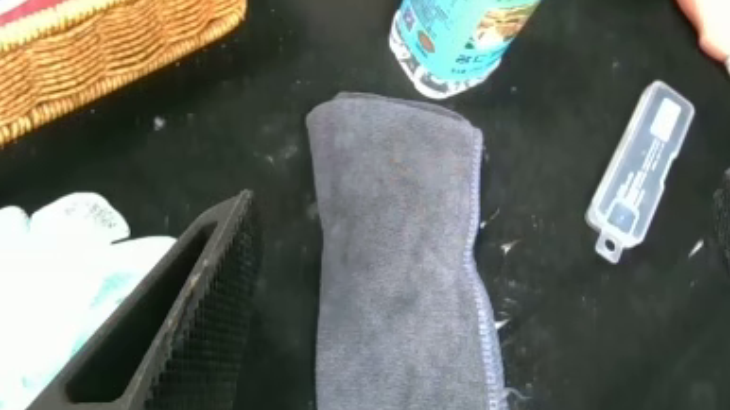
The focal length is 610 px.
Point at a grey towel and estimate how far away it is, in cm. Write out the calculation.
Pixel: (409, 376)
Endpoints: (322, 282), (477, 274)
Size in the image = √((477 - 322)² + (282 - 274)²) = 155 px
Actual size ≈ 7.7 cm
Distance from the camera = focal length × actual size / size in the image = 610 × 7.7 / 155 = 30.3 cm
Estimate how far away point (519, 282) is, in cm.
33.8
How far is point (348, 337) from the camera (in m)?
0.278
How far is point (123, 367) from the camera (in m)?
0.088
